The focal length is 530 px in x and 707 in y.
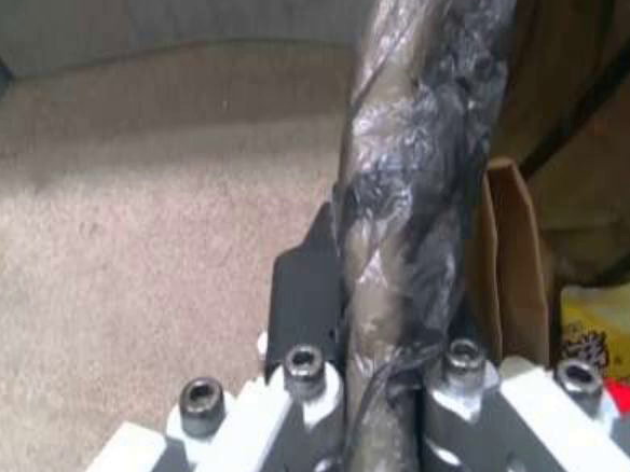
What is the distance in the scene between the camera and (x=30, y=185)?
72.3cm

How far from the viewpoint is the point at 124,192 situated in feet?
2.265

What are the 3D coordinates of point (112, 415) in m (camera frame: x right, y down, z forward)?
(-0.216, 0.144, 0.564)

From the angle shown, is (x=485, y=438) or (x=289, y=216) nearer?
(x=485, y=438)

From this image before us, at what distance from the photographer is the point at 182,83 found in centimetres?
76.1

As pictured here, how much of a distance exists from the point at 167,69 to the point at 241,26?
123 millimetres

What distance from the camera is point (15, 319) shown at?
632 mm

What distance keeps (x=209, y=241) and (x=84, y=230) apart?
174 mm

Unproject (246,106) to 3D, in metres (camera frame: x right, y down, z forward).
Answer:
(-0.095, -0.134, 0.723)

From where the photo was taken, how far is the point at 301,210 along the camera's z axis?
63.8cm

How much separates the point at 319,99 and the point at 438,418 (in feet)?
2.057

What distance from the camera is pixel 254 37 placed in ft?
2.494

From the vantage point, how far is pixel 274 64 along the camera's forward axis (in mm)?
746

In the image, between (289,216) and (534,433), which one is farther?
(289,216)

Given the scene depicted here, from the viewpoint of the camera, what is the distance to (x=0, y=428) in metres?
0.576

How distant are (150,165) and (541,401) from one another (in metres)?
0.677

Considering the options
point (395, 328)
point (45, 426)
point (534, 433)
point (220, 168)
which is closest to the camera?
point (534, 433)

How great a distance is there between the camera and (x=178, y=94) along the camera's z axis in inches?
29.60

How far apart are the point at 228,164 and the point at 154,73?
0.636 ft

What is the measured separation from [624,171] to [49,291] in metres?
0.621

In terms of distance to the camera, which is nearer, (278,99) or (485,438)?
(485,438)

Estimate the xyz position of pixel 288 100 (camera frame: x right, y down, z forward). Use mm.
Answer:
(-36, -138, 714)

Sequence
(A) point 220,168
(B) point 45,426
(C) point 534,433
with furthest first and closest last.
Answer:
(A) point 220,168 → (B) point 45,426 → (C) point 534,433
